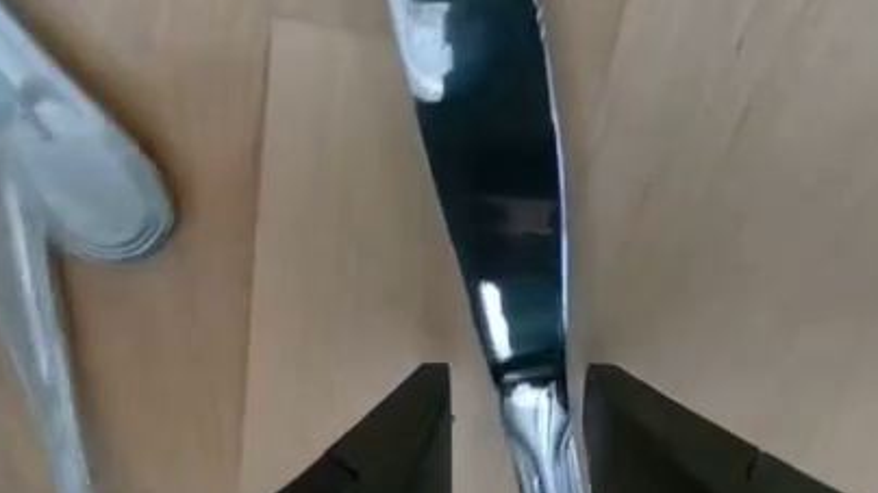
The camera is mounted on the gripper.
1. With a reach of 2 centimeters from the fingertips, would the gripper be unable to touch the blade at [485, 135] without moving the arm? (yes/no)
yes
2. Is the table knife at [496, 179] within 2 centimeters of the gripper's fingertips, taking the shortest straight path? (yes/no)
no
